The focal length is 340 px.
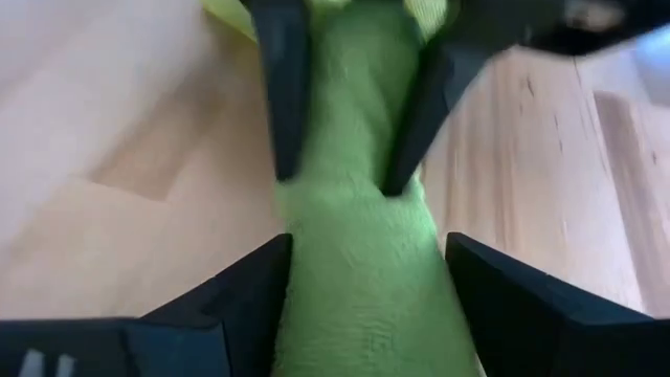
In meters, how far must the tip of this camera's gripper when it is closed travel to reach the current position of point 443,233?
0.040

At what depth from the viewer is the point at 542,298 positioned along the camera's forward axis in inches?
2.51

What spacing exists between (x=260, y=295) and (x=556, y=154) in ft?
0.521

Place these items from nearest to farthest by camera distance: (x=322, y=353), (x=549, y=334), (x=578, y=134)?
(x=549, y=334) < (x=322, y=353) < (x=578, y=134)

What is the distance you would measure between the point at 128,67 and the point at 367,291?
0.505 ft

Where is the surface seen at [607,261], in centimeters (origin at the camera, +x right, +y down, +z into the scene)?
(11.0, 2.9, 13.7)

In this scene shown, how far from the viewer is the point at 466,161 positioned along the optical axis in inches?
6.13

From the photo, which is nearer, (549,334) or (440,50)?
(549,334)

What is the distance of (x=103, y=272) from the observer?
0.363ft

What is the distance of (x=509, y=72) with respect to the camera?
7.67 inches

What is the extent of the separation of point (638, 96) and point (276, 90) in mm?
217

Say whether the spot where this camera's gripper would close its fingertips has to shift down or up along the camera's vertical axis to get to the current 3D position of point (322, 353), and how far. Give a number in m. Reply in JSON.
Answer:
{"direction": "down", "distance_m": 0.024}

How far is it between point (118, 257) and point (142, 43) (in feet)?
0.377

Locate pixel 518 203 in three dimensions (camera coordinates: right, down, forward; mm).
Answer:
(78, 6, 147)

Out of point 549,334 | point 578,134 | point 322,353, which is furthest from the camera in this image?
point 578,134

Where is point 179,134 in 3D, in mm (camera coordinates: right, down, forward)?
(-68, -24, 144)

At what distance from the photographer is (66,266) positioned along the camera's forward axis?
0.362 feet

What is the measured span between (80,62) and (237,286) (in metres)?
0.156

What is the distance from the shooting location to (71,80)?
0.152m

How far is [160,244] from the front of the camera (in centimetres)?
11.8

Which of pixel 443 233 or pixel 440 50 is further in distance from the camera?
pixel 443 233

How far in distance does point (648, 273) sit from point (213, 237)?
172 mm

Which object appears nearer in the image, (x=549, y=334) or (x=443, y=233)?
(x=549, y=334)

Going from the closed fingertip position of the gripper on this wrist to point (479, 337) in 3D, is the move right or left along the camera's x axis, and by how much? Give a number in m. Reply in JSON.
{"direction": "right", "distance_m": 0.025}

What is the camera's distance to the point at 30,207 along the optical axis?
0.119 meters

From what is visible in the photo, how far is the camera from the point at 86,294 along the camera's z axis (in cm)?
10.7

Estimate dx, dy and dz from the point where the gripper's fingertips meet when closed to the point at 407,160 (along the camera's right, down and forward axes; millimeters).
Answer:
(13, -28, 4)
